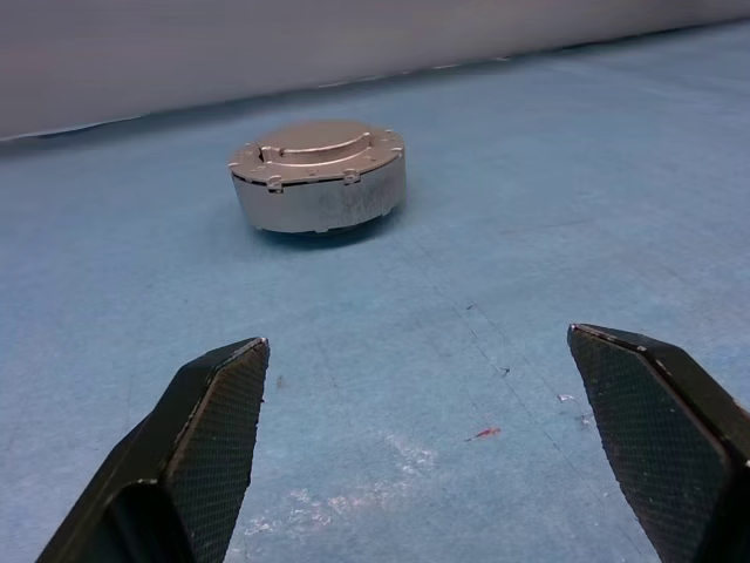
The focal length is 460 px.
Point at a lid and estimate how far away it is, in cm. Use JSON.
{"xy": [313, 151], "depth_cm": 21.4}
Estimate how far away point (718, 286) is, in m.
0.186
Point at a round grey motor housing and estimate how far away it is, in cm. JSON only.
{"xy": [316, 176], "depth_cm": 20.6}
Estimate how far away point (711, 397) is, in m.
0.068
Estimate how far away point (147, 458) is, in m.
0.062
